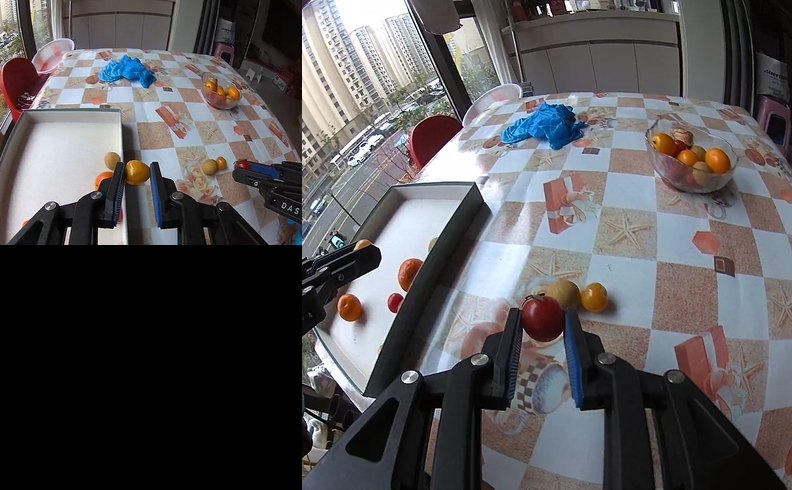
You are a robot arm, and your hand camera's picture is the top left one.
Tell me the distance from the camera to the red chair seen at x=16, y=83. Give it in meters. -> 0.586
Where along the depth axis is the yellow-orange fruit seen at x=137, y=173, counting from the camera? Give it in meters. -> 0.108
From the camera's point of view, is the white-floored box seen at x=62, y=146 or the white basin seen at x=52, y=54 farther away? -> white basin
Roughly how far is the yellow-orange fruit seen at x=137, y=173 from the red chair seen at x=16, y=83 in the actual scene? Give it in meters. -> 0.931
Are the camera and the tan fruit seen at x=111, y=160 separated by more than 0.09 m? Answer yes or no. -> yes
